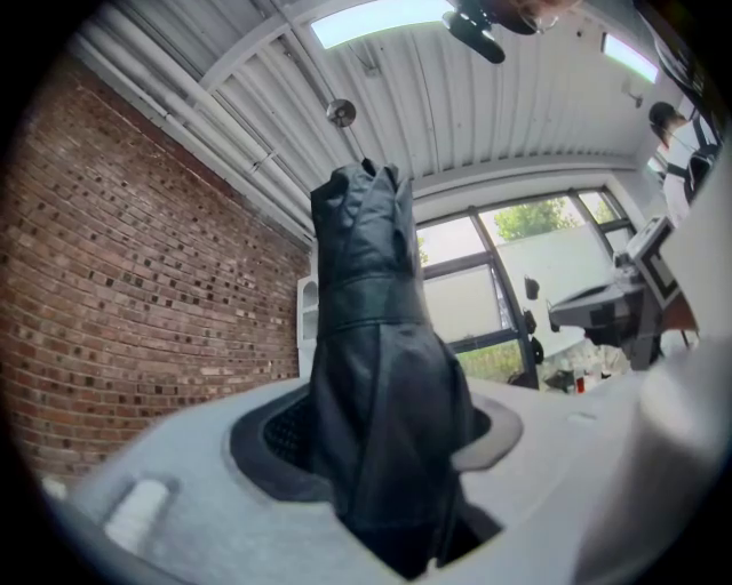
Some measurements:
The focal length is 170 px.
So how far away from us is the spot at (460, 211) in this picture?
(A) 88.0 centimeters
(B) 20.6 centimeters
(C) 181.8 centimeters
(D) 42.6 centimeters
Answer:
(C)
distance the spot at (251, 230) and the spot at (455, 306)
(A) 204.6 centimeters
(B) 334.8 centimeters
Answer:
(A)
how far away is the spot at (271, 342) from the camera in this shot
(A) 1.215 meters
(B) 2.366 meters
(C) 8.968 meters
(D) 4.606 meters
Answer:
(A)
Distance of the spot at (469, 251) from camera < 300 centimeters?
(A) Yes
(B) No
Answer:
(A)
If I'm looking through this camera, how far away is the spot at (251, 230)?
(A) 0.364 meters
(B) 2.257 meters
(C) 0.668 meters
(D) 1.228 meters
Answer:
(D)
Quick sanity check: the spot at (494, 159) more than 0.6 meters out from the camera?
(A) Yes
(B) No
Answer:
(A)
